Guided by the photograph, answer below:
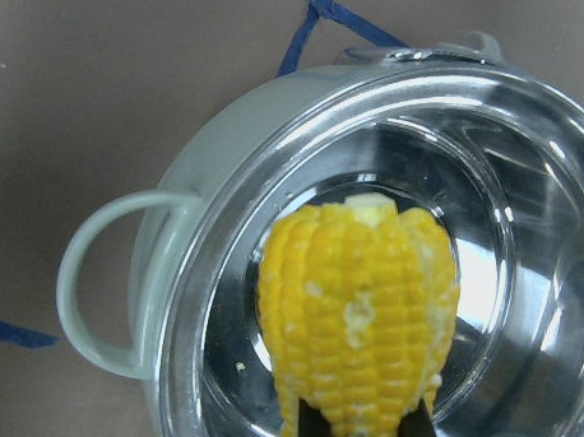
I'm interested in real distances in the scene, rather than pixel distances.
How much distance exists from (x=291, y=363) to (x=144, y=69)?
0.232 m

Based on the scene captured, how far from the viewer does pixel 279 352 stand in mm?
136

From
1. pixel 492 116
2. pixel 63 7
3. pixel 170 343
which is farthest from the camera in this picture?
pixel 63 7

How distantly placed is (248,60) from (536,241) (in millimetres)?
190

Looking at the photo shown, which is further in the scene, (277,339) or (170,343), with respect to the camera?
(170,343)

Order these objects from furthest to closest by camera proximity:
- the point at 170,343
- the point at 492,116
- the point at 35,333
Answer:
the point at 35,333 → the point at 492,116 → the point at 170,343

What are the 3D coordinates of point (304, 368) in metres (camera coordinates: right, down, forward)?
(0.003, 0.034, 0.134)

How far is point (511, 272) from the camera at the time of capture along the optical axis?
342 millimetres

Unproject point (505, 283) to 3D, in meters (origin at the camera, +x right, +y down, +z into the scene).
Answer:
(0.126, 0.038, 0.345)

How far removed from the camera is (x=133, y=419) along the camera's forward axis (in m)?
0.353

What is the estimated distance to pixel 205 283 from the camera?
0.215 metres

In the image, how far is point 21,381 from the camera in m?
0.330

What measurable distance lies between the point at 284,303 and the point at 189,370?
0.098 m

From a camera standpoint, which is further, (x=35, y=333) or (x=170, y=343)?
(x=35, y=333)

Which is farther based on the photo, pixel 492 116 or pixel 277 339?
pixel 492 116

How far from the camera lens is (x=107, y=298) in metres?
0.336

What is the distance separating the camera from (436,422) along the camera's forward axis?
0.336m

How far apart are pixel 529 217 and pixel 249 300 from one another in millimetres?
158

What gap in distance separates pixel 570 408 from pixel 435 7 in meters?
0.245

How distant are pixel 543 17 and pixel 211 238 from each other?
302 mm

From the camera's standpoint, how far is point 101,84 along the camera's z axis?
316 mm

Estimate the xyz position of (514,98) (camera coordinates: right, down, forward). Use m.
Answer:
(0.094, -0.051, 0.246)

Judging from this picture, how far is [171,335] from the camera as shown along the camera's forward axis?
0.210 m
